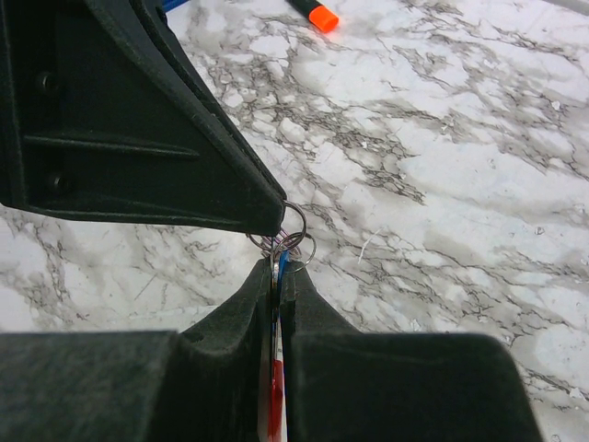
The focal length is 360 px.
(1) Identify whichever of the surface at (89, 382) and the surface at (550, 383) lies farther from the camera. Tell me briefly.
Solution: My answer is the surface at (550, 383).
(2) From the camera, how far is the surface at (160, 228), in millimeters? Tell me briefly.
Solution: Close to 380 millimeters.
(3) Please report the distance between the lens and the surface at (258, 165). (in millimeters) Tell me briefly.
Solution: 126 millimeters, roughly.
